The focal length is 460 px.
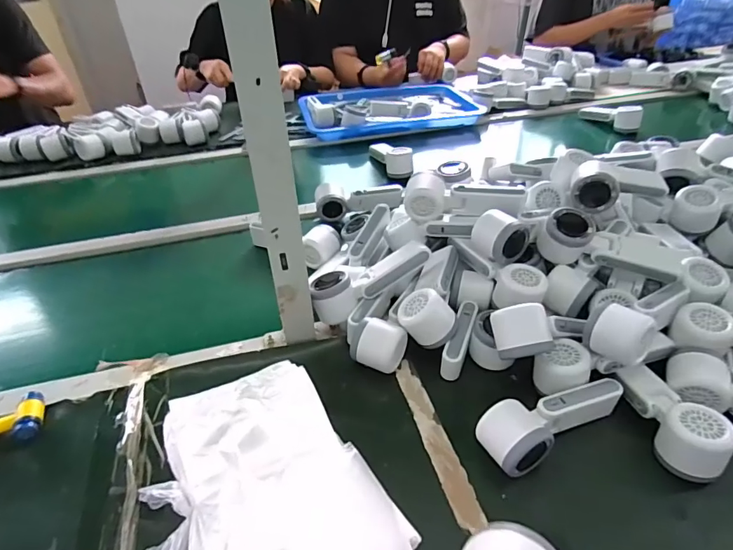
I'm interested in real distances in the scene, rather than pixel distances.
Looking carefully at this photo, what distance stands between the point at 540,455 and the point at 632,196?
44.5cm

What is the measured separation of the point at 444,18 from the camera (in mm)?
1675

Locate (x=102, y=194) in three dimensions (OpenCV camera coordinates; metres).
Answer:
(-1.138, -0.344, 1.929)

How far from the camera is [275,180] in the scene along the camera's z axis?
1.477 ft

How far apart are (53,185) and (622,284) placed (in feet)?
6.25

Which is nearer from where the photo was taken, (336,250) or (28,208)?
(336,250)

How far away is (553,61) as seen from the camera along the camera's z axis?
4.633ft

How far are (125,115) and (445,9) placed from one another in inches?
46.02

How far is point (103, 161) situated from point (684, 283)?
3.940ft

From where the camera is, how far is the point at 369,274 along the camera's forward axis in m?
0.61

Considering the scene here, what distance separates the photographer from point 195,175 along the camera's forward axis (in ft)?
8.52

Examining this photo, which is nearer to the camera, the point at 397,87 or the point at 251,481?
the point at 251,481

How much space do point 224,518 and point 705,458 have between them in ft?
1.45

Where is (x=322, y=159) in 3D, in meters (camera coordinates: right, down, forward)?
(-0.119, -0.311, 1.222)

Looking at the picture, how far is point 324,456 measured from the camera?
16.77 inches

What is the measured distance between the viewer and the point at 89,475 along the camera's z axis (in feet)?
1.55

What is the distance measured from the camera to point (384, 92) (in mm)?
1414

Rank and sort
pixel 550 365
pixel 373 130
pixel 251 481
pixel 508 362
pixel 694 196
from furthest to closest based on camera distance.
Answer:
pixel 373 130
pixel 694 196
pixel 508 362
pixel 550 365
pixel 251 481

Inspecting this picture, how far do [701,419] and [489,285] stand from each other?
255 mm

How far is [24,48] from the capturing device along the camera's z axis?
4.401 ft

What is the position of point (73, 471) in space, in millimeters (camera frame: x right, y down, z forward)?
(-311, 209, 476)

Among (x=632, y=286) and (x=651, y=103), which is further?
(x=651, y=103)

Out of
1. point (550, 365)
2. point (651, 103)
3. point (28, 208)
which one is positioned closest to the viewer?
point (550, 365)
